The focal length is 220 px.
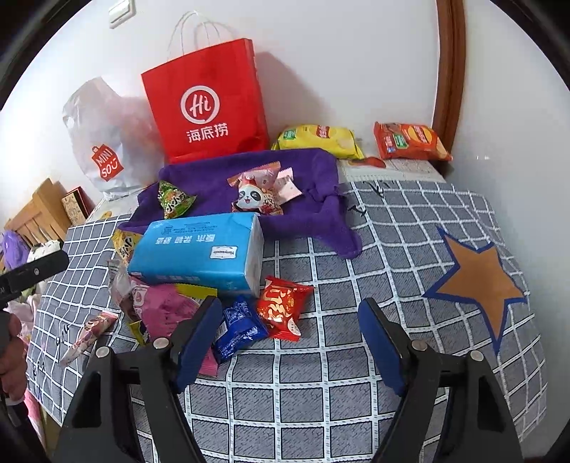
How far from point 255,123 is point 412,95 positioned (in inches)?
16.00

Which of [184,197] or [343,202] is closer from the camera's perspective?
[343,202]

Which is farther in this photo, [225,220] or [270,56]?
[270,56]

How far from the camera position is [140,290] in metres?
0.17

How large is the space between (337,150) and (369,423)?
0.44 meters

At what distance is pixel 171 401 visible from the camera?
4.3 cm

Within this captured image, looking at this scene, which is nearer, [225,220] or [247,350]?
[247,350]

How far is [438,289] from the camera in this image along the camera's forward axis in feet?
0.68

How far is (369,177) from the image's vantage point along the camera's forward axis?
0.38 meters

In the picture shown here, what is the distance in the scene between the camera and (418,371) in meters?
0.05

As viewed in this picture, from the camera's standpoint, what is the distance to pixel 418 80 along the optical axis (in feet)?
1.20

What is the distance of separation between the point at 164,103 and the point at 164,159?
5.91 inches

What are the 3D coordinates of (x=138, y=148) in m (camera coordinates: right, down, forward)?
(-0.342, -0.213, 0.376)

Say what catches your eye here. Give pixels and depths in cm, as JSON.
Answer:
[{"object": "red packet", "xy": [279, 307], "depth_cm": 19.7}, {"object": "grey checked cloth", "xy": [355, 373], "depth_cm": 16.3}, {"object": "dark blue packet", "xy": [239, 328], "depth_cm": 18.8}]

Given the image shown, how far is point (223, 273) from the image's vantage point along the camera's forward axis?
0.19 meters

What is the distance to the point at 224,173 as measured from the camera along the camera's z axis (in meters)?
0.41

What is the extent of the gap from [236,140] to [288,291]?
0.34m

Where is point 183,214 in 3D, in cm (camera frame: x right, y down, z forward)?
(-18.0, -4.8, 34.0)
